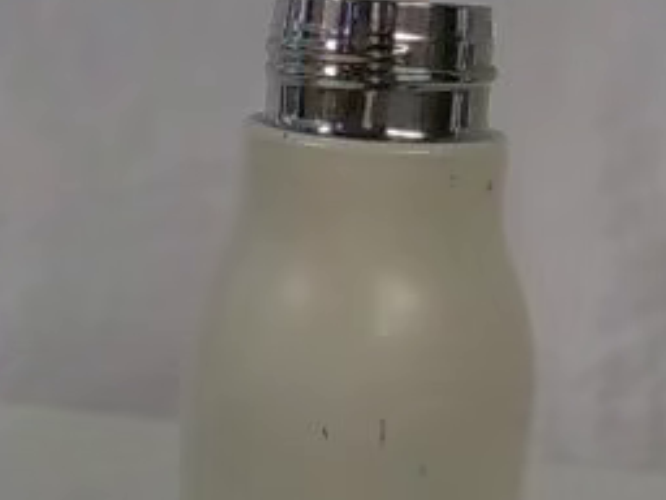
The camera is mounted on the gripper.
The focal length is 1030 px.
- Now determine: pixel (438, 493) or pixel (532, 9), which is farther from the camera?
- pixel (532, 9)
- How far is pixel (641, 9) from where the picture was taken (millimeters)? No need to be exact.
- 544mm
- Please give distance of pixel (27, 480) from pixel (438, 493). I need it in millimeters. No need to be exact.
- 375mm
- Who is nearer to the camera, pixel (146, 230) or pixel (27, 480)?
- pixel (27, 480)
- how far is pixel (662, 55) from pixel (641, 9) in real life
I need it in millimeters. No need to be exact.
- 27mm
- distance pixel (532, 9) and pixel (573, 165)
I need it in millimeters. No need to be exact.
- 87mm
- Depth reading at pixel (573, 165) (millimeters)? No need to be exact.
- 565mm
